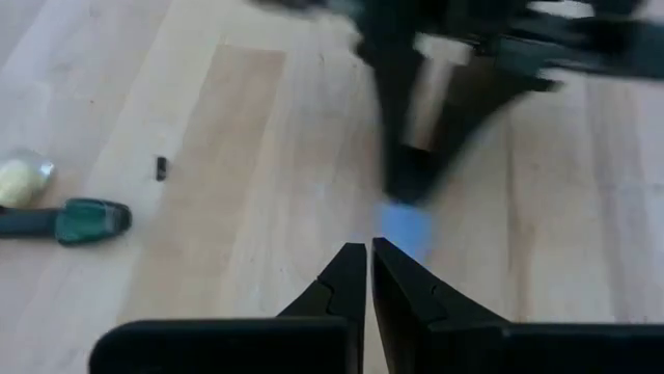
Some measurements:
Q: teleop check: sideways distance from claw to the green bottle at 89,220?
A: Left by 0.134 meters.
Q: How far ahead of the fingertips, along the gripper's axis, is the green bottle at 89,220?
A: Roughly 0.055 meters.
